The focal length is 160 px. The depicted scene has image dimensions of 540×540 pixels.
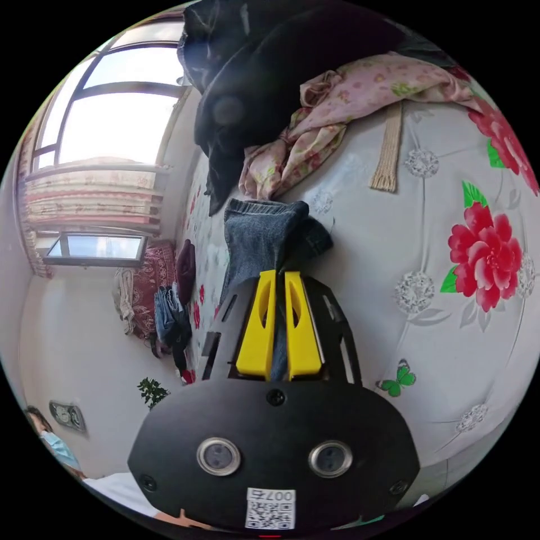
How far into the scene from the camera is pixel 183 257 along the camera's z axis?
69.1cm

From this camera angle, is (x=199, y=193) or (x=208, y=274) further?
(x=199, y=193)

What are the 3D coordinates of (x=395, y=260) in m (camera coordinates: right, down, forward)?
(0.102, -0.014, 0.108)

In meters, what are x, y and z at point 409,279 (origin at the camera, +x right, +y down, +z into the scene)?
(0.109, 0.002, 0.098)

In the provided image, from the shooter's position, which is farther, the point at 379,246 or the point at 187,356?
the point at 187,356

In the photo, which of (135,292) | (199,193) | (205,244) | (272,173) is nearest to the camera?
(272,173)

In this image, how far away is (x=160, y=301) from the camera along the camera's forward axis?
818 mm

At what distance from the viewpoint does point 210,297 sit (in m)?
0.482

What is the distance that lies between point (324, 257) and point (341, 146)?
13.7 centimetres

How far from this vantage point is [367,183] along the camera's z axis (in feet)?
0.400

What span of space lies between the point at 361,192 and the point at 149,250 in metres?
2.028

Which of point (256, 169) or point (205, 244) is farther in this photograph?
point (205, 244)

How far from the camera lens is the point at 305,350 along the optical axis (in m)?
0.065

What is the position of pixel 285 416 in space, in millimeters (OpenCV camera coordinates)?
(4, 44, 39)

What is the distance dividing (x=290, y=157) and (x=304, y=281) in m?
0.164

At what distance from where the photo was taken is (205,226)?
58.0 cm

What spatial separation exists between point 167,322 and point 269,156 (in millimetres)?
897

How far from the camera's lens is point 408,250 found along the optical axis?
0.099m

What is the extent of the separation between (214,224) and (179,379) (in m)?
1.654

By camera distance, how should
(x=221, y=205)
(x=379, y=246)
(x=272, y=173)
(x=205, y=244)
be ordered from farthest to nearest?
(x=205, y=244)
(x=221, y=205)
(x=272, y=173)
(x=379, y=246)

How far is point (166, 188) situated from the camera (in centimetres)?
120.4

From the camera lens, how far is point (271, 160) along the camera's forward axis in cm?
19.0

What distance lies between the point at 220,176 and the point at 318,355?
0.402 meters
